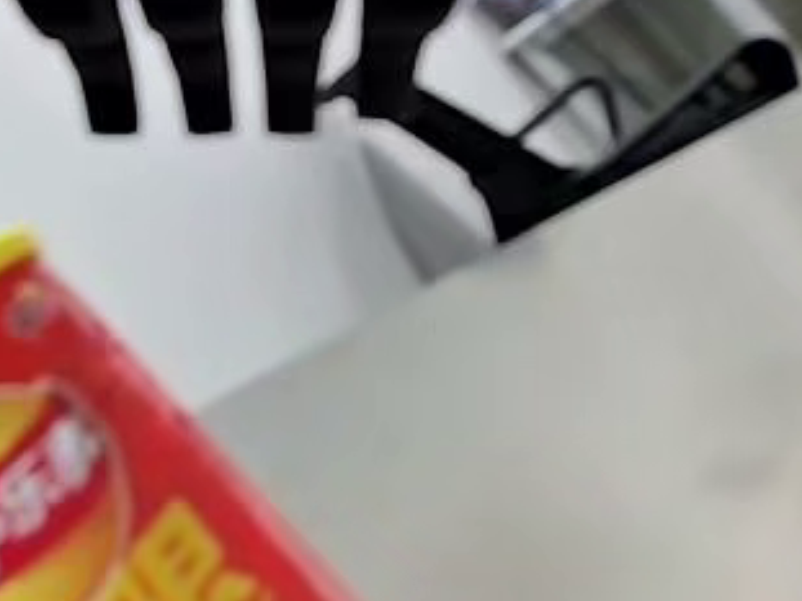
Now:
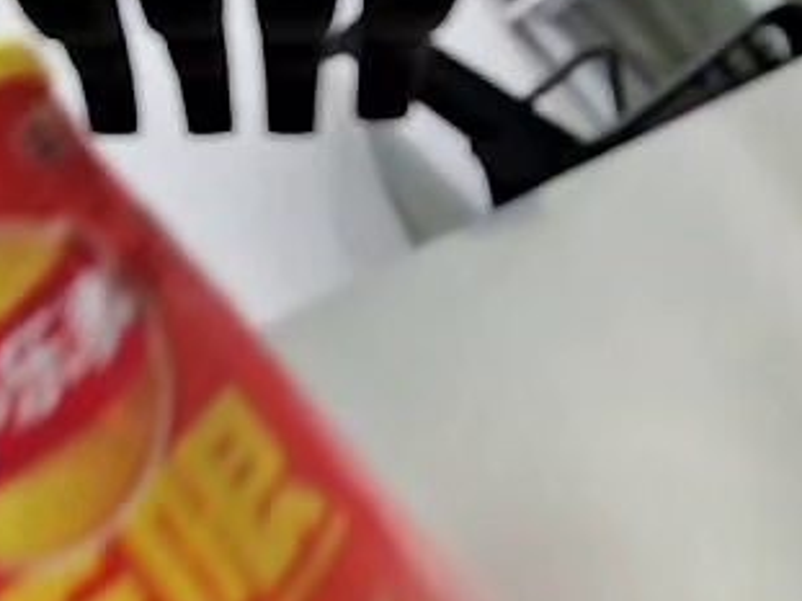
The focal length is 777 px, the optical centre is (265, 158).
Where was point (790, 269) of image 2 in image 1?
[699, 329]
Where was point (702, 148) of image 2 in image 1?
[648, 204]
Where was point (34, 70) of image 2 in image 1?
[28, 261]
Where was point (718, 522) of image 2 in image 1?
[620, 560]
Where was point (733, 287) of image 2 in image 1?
[656, 344]
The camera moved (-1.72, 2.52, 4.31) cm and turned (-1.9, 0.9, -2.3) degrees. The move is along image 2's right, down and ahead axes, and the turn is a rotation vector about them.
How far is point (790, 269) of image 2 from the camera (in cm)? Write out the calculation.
In image 1: (699, 329)
Lens distortion: small
Without the rotation = (699, 329) rotated by (1.9, -0.9, 2.3) degrees = (674, 318)
Disparity in x = 674 - 790 = -116 px
Pixels from centre = 674 - 265 = 409 px
Depth = (focal length * move right - pixels from centre * move ahead) / disparity = (777 * (-1.72) - 409 * 4.31) / (-116) = (-1336.44 - 1762.79) / (-116) = -3099.23 / (-116) = 26.7 cm
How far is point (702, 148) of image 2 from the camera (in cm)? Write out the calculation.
In image 1: (648, 204)
Lens distortion: small
Without the rotation = (648, 204) rotated by (1.9, -0.9, 2.3) degrees = (631, 193)
Disparity in x = 631 - 702 = -71 px
Pixels from centre = 631 - 265 = 366 px
Depth = (focal length * move right - pixels from centre * move ahead) / disparity = (777 * (-1.72) - 366 * 4.31) / (-71) = (-1336.44 - 1577.46) / (-71) = -2913.9 / (-71) = 41.0 cm
